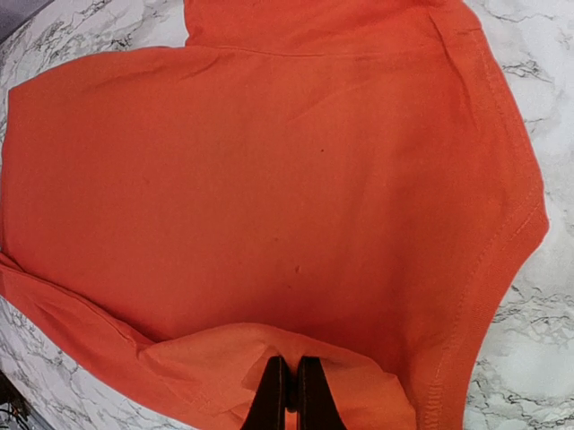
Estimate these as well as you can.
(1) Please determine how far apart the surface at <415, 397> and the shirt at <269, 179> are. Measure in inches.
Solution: 6.6 inches.
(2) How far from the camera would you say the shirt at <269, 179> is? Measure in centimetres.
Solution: 19.0 centimetres.
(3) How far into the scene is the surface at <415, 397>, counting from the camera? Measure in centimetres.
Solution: 15.7 centimetres.
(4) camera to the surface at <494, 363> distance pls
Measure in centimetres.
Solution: 14.4 centimetres.
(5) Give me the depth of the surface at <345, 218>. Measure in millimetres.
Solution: 174 millimetres.
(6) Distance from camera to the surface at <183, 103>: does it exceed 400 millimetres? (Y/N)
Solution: N.
